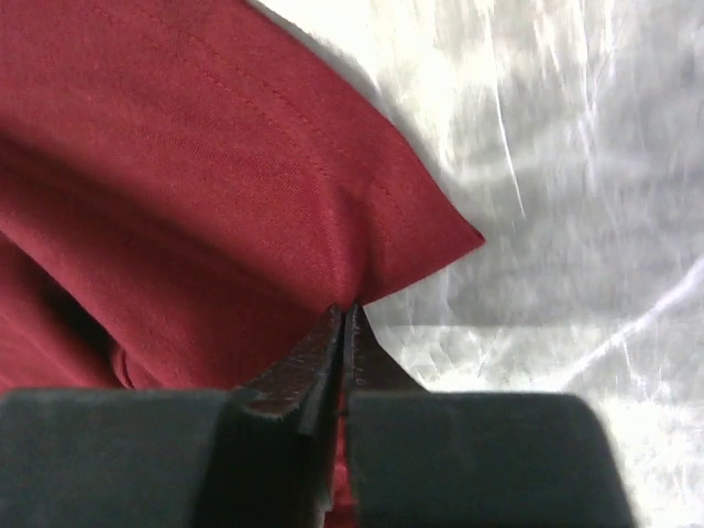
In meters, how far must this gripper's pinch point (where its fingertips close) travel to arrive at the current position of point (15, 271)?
0.120

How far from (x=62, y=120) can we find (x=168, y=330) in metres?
0.072

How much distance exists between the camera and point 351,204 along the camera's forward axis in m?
0.123

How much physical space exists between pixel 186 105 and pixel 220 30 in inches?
0.92

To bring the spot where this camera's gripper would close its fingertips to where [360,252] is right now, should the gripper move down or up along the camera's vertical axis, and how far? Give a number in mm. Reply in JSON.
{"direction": "up", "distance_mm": 21}

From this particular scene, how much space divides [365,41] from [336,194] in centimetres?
4.0

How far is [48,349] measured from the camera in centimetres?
16.3

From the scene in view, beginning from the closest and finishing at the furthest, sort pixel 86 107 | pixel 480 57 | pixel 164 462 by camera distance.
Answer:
pixel 164 462 < pixel 480 57 < pixel 86 107

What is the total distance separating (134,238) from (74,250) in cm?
1.8

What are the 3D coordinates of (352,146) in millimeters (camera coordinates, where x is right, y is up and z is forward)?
(-2, 30, 114)

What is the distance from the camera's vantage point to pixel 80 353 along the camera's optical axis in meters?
0.166

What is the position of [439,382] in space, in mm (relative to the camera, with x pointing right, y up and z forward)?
(29, -45, 160)

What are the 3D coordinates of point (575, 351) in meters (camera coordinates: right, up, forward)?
(0.069, -0.029, 0.138)

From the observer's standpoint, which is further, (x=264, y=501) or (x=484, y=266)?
(x=484, y=266)

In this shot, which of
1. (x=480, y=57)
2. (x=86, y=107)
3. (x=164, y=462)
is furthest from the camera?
(x=86, y=107)

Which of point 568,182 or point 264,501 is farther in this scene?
point 568,182

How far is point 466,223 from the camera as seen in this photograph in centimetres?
12.0

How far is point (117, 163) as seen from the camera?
5.29 inches

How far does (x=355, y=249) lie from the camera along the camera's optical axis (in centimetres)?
12.9

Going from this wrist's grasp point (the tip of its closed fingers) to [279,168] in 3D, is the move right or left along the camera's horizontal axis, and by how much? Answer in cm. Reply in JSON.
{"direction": "left", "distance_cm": 1.8}

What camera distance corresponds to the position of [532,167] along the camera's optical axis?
109 millimetres

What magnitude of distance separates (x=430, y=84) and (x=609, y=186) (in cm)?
5.2

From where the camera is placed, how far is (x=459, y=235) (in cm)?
12.2

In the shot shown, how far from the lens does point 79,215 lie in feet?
0.462

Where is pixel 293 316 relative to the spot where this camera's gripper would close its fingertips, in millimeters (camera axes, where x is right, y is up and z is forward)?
(-18, -1, 2)

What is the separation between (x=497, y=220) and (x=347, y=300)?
0.054m

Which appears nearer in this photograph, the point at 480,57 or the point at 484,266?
the point at 480,57
